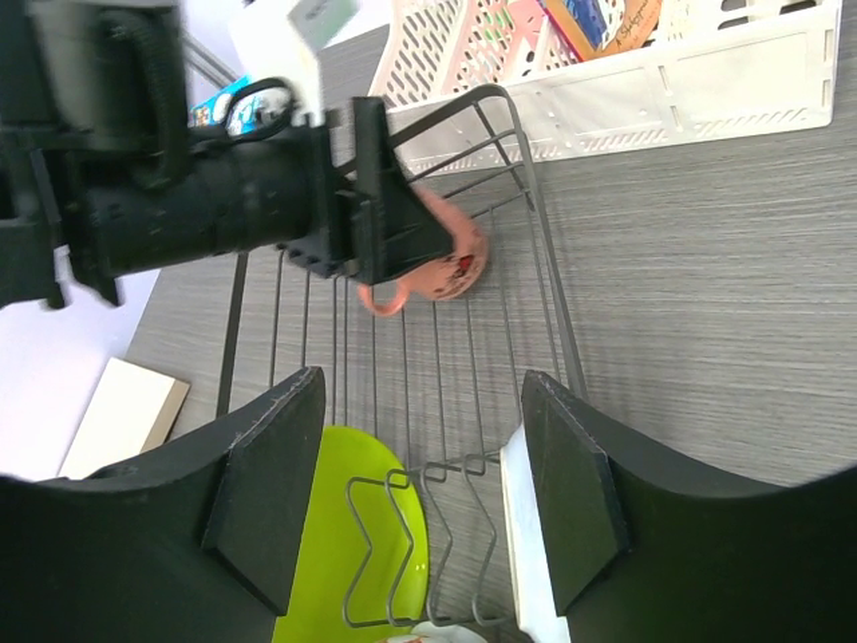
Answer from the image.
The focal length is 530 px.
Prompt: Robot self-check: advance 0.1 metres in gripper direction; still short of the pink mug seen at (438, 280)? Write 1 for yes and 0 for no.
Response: 1

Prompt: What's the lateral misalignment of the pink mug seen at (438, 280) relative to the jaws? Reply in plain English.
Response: Maybe 0.008 metres right.

